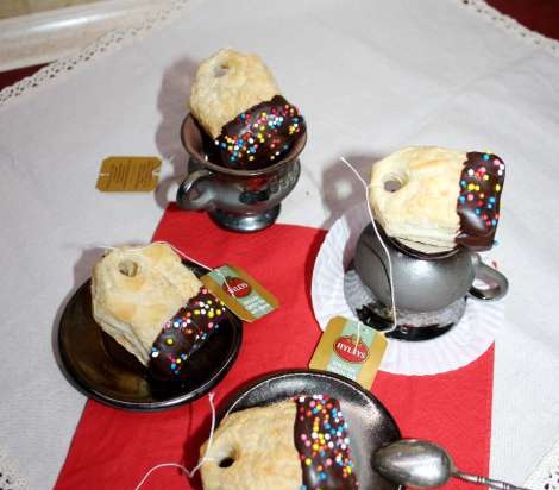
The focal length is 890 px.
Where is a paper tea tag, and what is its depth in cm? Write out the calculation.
Location: (240, 293)
Edges: (208, 272), (272, 311)
Size in the image = sqrt((272 - 208)**2 + (311 - 272)**2) = 75 px
Real size ~ 3.6 cm
Depth = focal length * real size / size in the image = 890 * 3.6 / 75 = 42.7 cm
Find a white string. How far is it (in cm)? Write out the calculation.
Location: (380, 240)
Edges: (343, 157), (396, 327)
Size in the image = sqrt((396 - 343)**2 + (327 - 157)**2) = 178 px
Real size ~ 7.7 cm
Depth = focal length * real size / size in the image = 890 * 7.7 / 178 = 38.5 cm
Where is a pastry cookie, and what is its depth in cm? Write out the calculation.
Location: (438, 198)
Edges: (370, 190), (498, 202)
Size in the image = sqrt((498 - 370)**2 + (202 - 190)**2) = 129 px
Real size ~ 5.2 cm
Depth = focal length * real size / size in the image = 890 * 5.2 / 129 = 35.9 cm
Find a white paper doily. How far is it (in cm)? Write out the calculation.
Location: (399, 350)
Edges: (318, 257), (475, 359)
Size in the image = sqrt((475 - 318)**2 + (359 - 257)**2) = 187 px
Real size ~ 8.7 cm
Depth = focal length * real size / size in the image = 890 * 8.7 / 187 = 41.4 cm
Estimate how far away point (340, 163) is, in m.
0.51
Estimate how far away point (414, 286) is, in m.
0.38
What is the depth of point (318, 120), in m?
0.54
